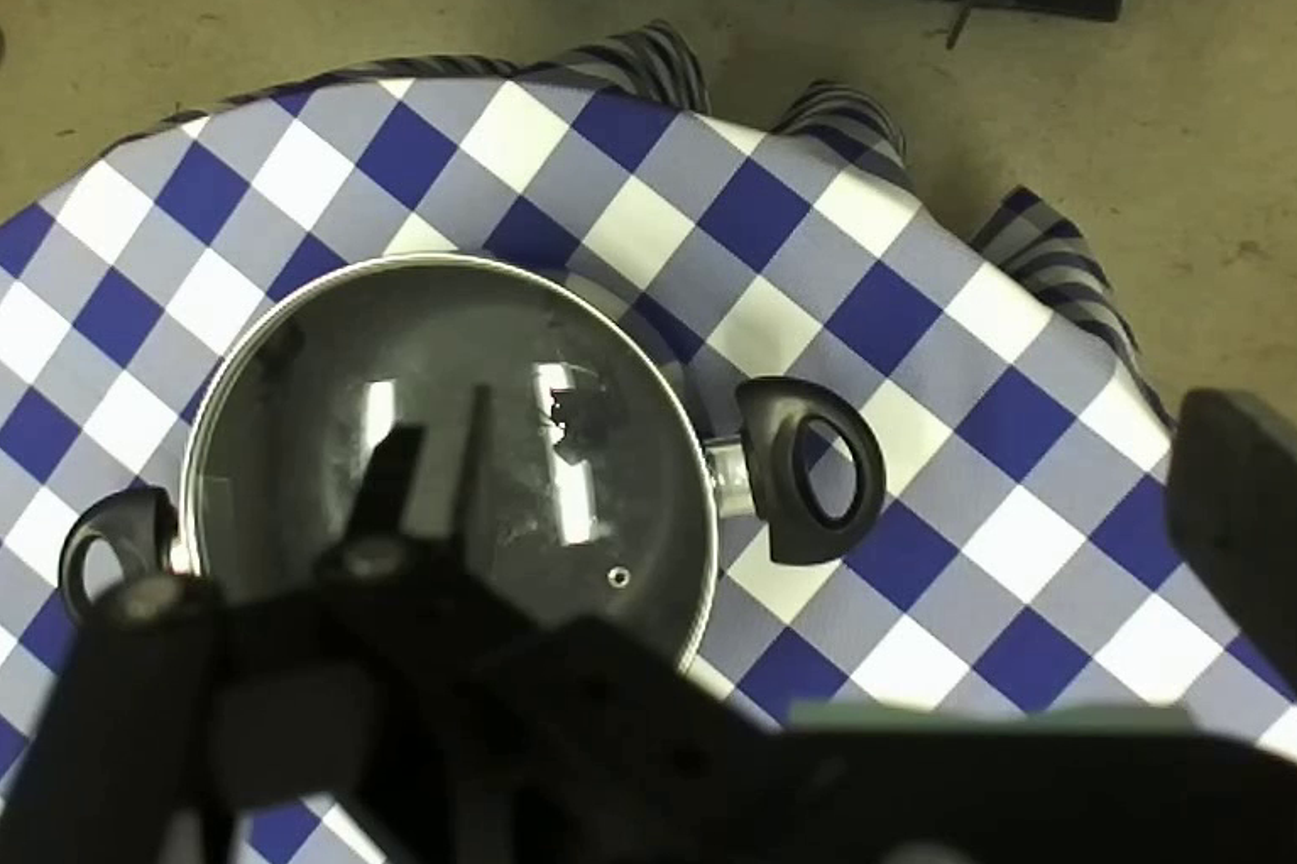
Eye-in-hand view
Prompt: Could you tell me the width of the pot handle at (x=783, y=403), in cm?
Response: 5.6 cm

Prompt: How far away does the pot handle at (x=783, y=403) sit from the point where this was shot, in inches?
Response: 20.4 in

